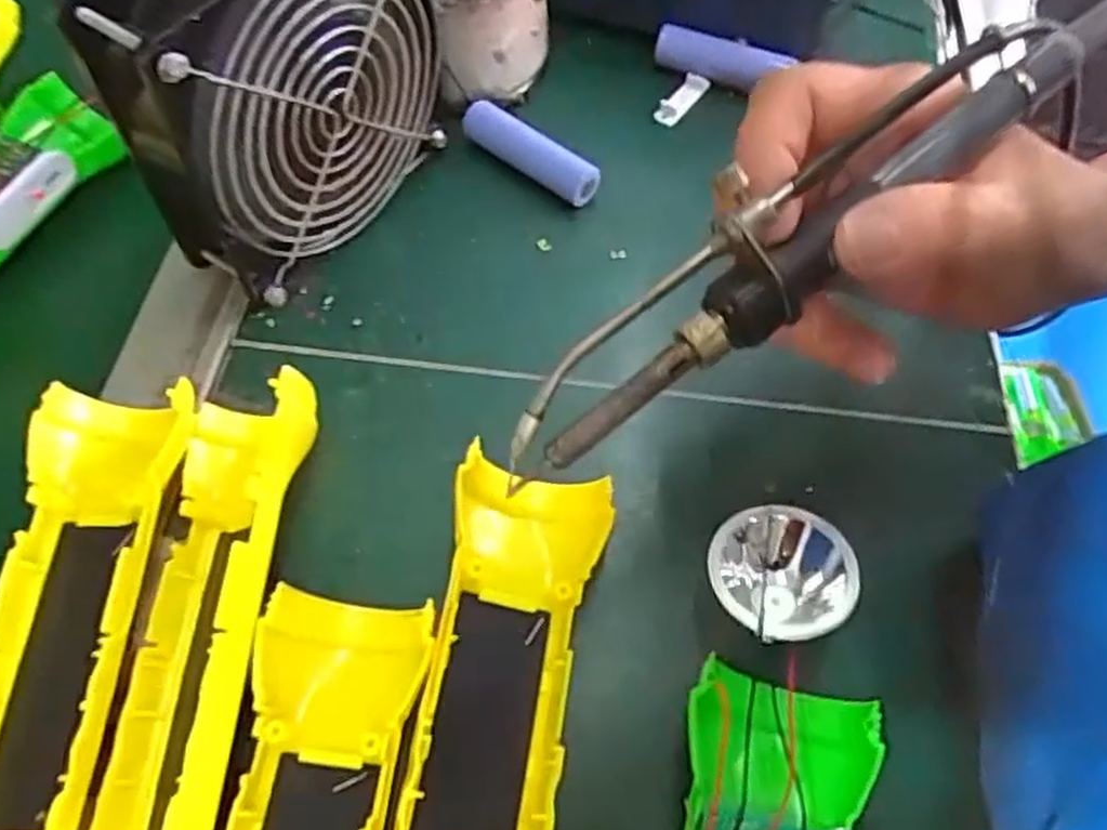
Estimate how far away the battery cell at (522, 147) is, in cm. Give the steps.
Edges: (465, 112), (596, 194)
Physical size: about 6.7 cm
Size in pixels = sqrt((596 - 465)^2 + (194 - 112)^2) = 155 px
Focal length: about 830 px
Depth = focal length * physical size / size in pixels = 830 * 6.7 / 155 = 35.9 cm
